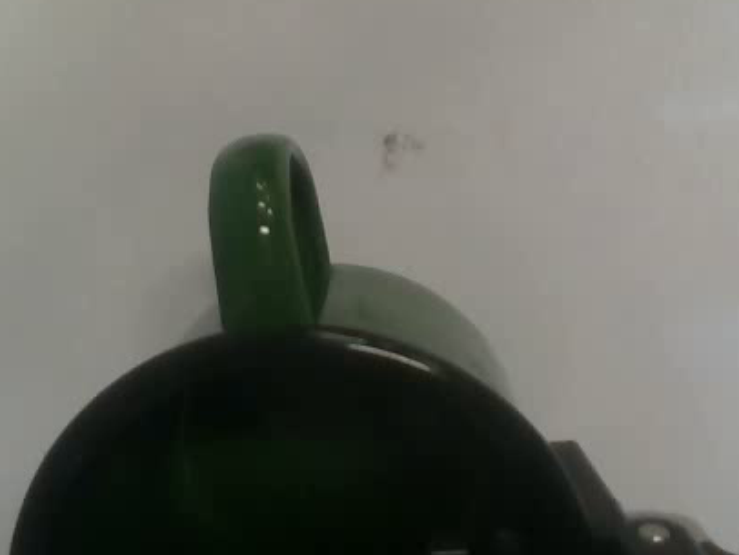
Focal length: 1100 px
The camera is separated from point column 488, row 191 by two hundred sixty-five millimetres.
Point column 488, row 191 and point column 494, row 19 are forty-one millimetres apart.
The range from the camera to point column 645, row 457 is two hundred fifty-seven millimetres.
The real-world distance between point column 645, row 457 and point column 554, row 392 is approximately twenty-five millimetres.
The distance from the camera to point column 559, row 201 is two hundred sixty-one millimetres.
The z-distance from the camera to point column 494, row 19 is two hundred sixty-five millimetres.
